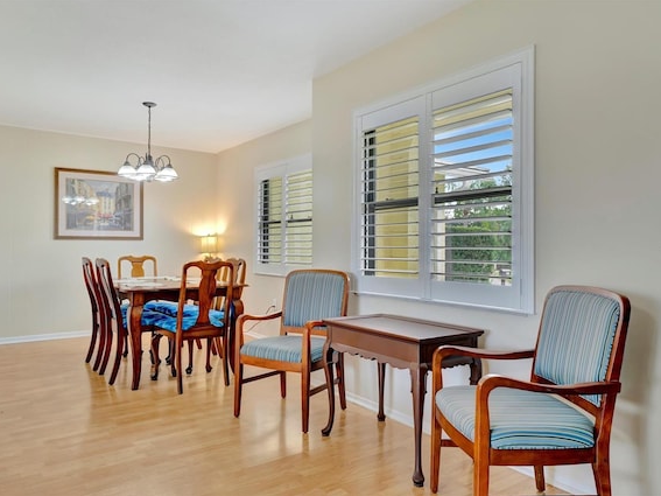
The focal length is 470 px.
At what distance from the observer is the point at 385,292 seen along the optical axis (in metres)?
3.14

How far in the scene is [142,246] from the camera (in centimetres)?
610

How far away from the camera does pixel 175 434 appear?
8.98ft

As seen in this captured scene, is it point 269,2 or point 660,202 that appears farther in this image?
point 269,2

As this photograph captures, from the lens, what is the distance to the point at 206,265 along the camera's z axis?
11.6ft

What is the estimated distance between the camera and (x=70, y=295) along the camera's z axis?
18.3 feet

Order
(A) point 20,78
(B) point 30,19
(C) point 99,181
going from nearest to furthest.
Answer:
(B) point 30,19 → (A) point 20,78 → (C) point 99,181

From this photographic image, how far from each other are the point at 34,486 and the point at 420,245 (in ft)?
7.59

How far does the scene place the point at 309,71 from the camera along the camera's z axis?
3.64 meters

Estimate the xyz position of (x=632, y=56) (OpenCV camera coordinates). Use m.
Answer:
(1.25, -0.79, 1.94)

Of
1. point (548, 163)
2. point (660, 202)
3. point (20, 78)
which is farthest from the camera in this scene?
point (20, 78)

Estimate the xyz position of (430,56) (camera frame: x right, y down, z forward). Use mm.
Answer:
(609, -1161, 2845)

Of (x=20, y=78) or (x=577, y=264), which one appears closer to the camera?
(x=577, y=264)

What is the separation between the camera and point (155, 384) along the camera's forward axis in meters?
3.72

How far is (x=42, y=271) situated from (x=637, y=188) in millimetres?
5776

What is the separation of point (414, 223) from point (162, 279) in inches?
112

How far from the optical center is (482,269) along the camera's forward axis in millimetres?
2520

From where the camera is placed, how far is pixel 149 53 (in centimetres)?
327

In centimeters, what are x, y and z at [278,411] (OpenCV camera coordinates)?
(-35, 109, 312)

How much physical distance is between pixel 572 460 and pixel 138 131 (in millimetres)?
5354

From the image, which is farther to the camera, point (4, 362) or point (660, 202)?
point (4, 362)

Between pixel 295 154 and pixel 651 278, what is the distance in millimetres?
3902

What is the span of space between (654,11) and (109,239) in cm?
575
